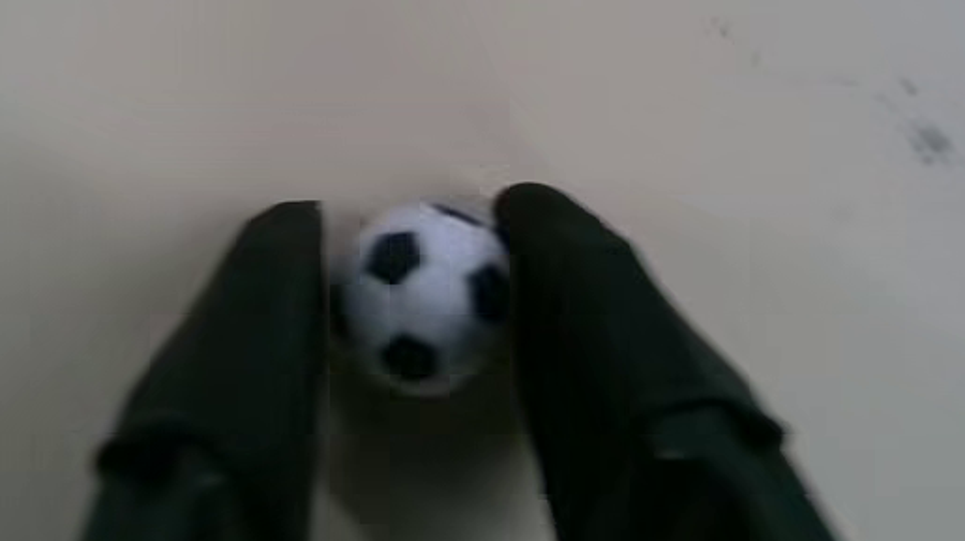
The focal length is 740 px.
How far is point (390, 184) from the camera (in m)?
0.106
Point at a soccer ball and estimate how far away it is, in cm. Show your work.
Position in the image: (420, 300)
Opposite edges: (378, 381), (462, 214)
Apparent size = √((462 − 378)² + (381 − 214)²) = 187 px
Real size ≈ 2.1 cm
Distance = focal length × real size ÷ apparent size = 740 × 2.1 ÷ 187 = 8.3 cm
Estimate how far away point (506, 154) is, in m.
0.110
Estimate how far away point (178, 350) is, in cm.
6.5
